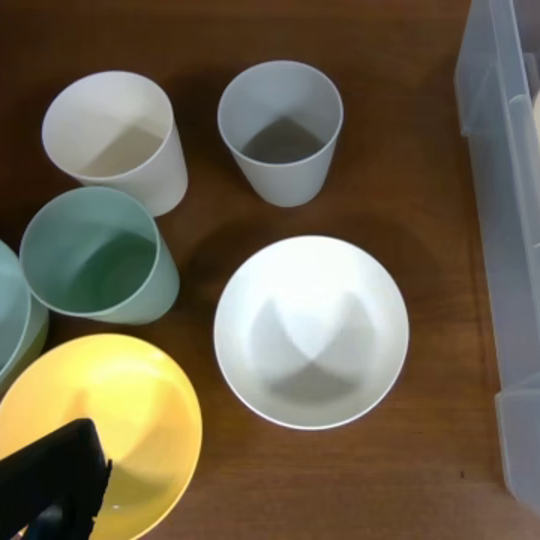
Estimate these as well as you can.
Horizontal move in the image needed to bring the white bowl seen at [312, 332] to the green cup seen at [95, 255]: left.
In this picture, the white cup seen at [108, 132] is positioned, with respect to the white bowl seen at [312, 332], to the left.
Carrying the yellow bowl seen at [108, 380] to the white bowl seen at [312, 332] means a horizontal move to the right in the frame.
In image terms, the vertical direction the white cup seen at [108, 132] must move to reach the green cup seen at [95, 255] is down.
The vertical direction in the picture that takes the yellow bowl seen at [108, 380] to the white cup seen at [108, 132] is up.
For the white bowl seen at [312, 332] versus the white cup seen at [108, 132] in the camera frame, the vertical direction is down.
